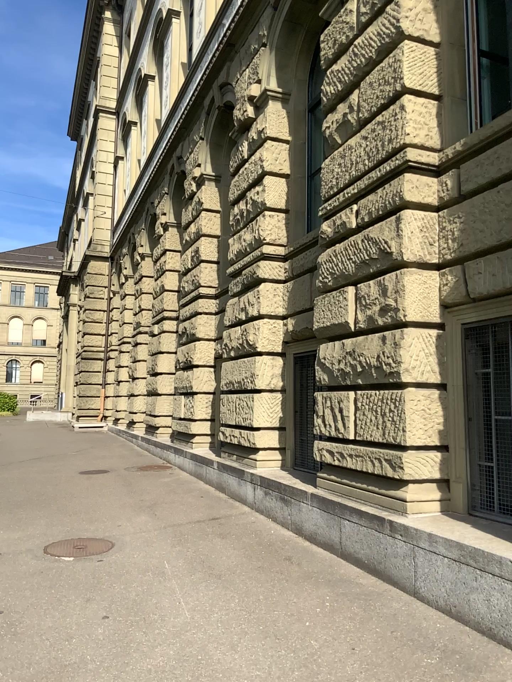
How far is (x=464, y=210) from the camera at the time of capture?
4543mm

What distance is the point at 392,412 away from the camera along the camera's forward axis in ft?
15.8

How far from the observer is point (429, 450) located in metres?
4.67

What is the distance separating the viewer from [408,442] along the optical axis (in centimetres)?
473

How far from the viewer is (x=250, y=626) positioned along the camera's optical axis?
367 centimetres

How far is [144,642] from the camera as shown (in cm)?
343

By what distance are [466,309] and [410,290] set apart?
0.50 m

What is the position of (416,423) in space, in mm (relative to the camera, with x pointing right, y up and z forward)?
(1336, -747, 4730)

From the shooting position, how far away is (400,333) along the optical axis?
4855 millimetres

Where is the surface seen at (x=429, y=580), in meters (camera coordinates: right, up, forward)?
(1.21, -1.72, 3.97)

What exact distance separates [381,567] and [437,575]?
1.93 feet

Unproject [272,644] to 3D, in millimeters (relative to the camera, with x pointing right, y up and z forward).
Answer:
(103, -1874, 3432)

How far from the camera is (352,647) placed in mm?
3494

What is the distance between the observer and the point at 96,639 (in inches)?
135
